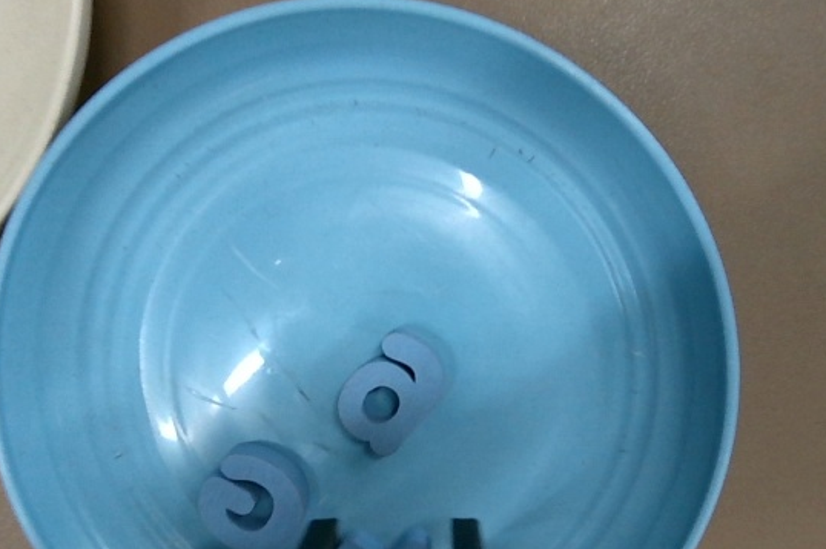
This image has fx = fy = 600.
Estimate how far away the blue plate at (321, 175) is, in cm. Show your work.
Physical size ~ 19.4 cm
Edge pixels: (9, 226), (726, 468)
Size in the image = sqrt((726 - 9)**2 + (468 - 226)**2) = 757 px
Distance from the camera = focal length * physical size / size in the image = 600 * 19.4 / 757 = 15.4 cm
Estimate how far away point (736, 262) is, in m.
0.17
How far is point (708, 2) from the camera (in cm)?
16.5
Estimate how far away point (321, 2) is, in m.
0.14
